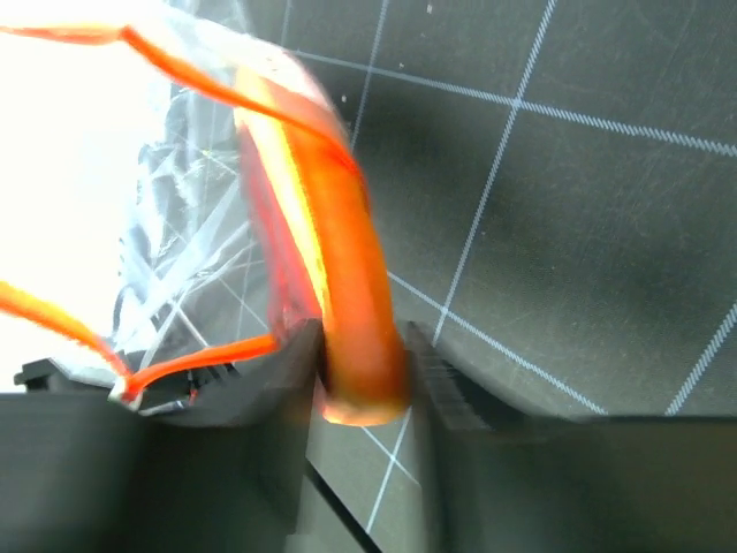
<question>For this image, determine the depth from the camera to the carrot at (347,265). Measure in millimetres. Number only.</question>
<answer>132</answer>
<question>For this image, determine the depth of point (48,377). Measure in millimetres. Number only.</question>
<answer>398</answer>
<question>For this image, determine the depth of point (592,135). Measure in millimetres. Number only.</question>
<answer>179</answer>
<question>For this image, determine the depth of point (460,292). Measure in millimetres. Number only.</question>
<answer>234</answer>
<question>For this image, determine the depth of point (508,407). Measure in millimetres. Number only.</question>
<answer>78</answer>
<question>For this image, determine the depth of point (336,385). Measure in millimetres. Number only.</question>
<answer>126</answer>
